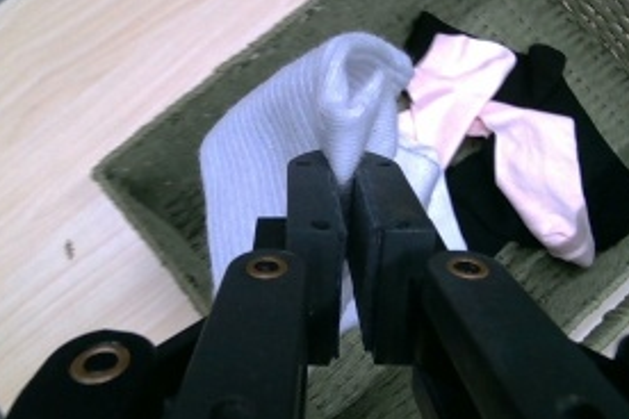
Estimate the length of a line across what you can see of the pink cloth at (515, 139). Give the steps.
Real size ≈ 16.2 cm
Opposite edges: (419, 61), (581, 193)
Apparent size = √((581 - 419)² + (193 - 61)²) = 209 px
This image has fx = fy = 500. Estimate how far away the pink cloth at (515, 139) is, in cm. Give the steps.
Depth = focal length · real size / apparent size = 500 · 16.2 / 209 = 38.8 cm
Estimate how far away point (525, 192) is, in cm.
35.9
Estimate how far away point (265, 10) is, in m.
0.435
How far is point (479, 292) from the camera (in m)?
0.071
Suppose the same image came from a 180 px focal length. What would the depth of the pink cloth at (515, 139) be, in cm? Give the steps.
Depth = focal length · real size / apparent size = 180 · 16.2 / 209 = 14.0 cm
